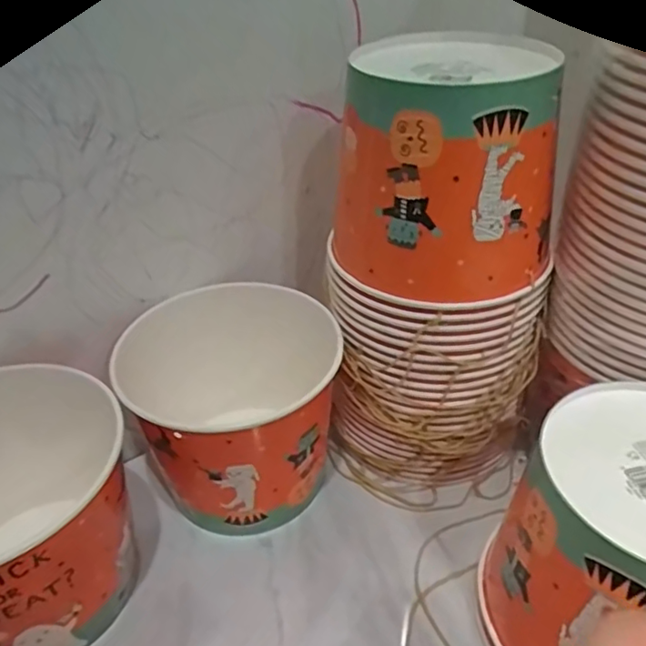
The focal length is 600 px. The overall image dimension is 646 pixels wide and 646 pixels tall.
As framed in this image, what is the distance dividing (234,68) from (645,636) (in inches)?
15.69

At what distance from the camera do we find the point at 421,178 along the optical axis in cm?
34.8

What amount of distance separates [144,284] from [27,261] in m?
0.081

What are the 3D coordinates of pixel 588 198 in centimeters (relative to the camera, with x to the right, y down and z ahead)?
(15.8, -7.4, 35.6)

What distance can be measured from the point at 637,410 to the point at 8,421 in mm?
424

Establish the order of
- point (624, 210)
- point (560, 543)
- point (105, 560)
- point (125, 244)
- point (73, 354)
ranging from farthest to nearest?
point (73, 354) > point (125, 244) > point (105, 560) > point (624, 210) > point (560, 543)

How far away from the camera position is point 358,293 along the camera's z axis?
1.369ft

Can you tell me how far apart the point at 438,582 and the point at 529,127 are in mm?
306

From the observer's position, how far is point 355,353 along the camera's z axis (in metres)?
0.439

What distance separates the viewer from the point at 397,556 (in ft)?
1.434

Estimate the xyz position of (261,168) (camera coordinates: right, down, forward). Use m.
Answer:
(-0.049, -0.122, 0.473)

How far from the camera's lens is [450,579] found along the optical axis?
0.422m

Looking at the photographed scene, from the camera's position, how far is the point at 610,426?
1.111 ft

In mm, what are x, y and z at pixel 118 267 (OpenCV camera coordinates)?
(-146, -39, 428)

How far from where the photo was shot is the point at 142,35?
0.366 metres

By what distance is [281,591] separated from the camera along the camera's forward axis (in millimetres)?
420

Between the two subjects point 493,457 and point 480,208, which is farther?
point 493,457

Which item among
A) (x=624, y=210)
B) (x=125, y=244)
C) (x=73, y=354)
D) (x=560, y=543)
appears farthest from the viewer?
(x=73, y=354)

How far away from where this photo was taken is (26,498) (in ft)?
1.535

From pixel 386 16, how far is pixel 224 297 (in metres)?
0.264

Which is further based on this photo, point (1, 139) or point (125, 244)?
point (125, 244)

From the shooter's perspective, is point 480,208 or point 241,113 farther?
point 241,113

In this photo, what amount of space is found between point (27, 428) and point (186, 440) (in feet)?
0.489
